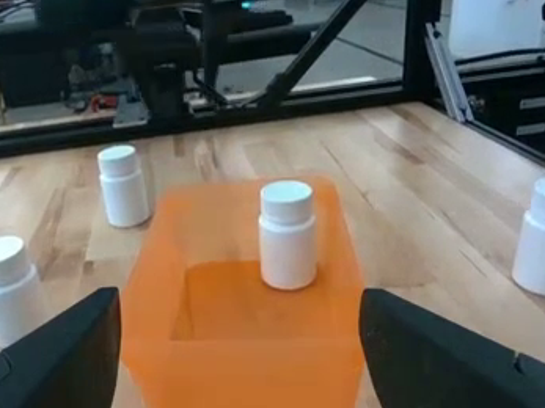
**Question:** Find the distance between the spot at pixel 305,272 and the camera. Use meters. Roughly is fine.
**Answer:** 0.38

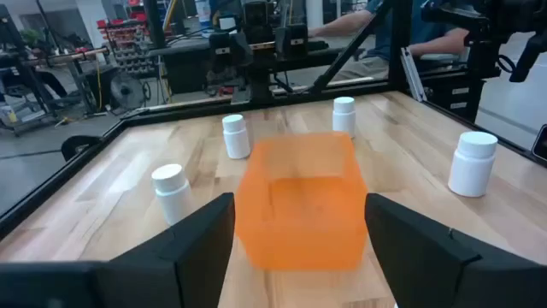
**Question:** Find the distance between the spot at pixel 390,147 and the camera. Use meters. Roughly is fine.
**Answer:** 0.45

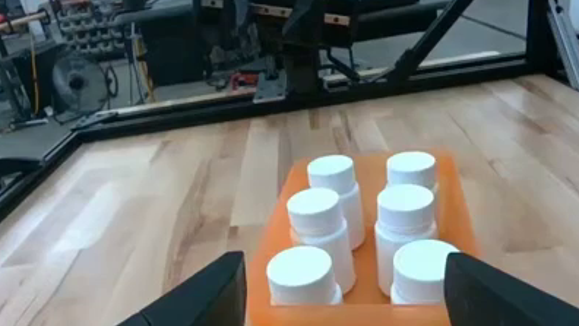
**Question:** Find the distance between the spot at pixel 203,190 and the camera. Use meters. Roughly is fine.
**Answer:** 0.52

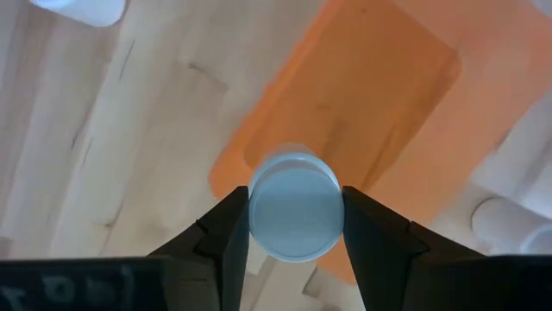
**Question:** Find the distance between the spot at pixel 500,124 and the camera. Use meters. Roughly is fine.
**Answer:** 0.23

